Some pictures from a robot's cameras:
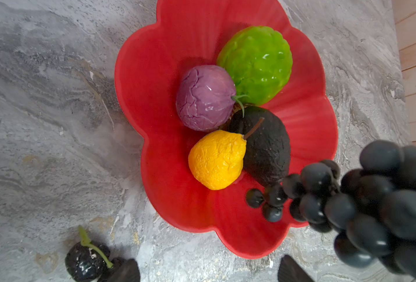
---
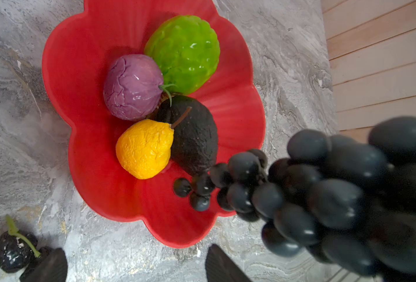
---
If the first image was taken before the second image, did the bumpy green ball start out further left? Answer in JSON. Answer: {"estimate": "no"}
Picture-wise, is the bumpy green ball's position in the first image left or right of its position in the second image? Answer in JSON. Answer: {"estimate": "right"}
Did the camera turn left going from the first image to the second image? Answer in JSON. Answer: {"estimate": "no"}
